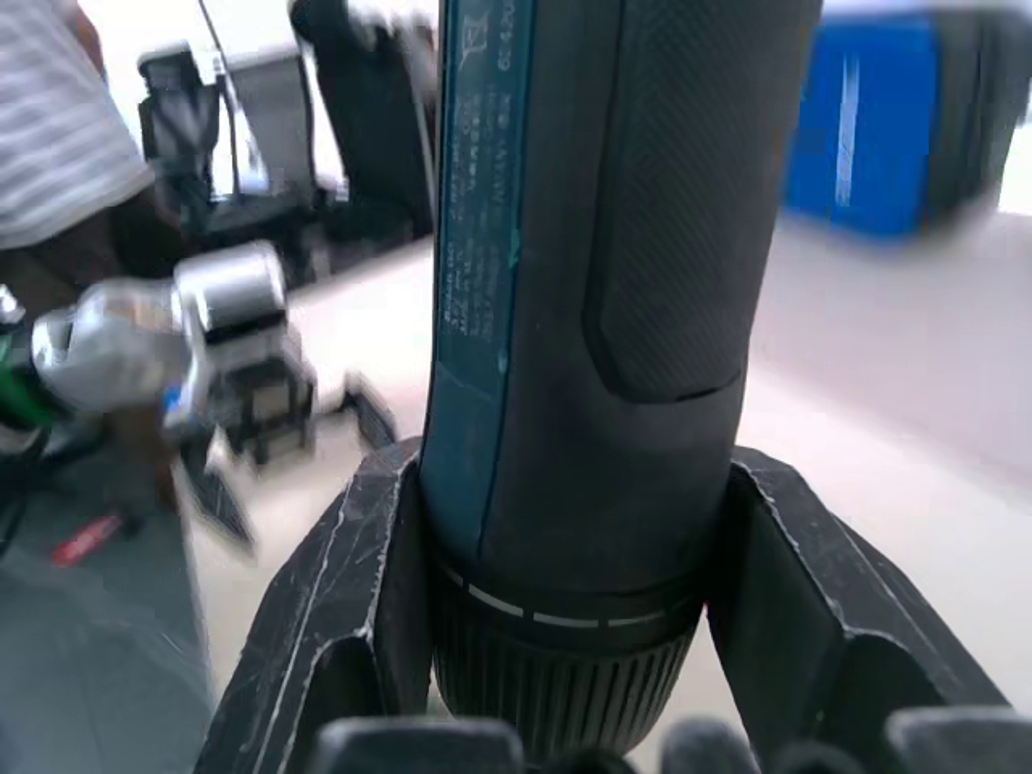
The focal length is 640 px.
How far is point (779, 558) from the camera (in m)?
0.065
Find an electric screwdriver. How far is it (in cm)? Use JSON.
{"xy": [615, 137], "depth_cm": 5.4}
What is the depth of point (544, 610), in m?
0.070
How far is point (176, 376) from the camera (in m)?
0.358
